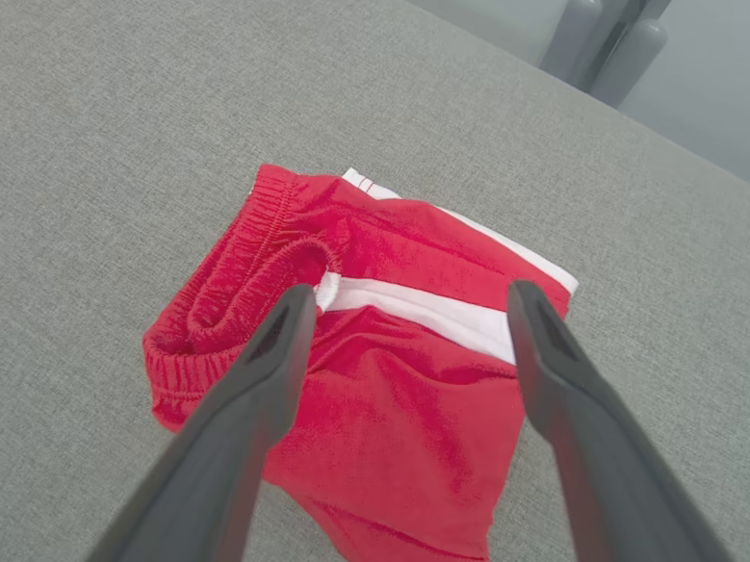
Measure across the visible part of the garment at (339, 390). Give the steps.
Real size ≈ 13.1 cm
Edges: (294, 497), (420, 202)
Size in pixels = √((420 − 294)² + (497 − 202)²) = 321 px
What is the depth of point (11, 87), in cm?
27.1
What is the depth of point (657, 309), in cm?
25.6
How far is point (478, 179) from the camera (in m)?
0.272
